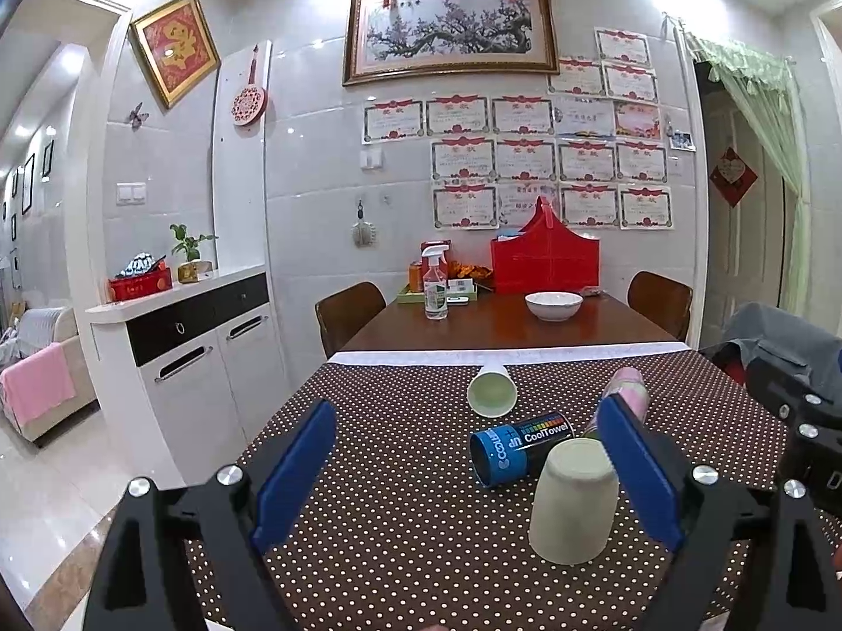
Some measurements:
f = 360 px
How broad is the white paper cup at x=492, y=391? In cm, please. approx. 7.7 centimetres
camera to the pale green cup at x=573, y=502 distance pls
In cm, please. approx. 24.1 centimetres
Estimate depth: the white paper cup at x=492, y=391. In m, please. approx. 0.534 metres
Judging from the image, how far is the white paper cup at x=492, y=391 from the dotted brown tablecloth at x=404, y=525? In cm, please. approx. 26.0 centimetres
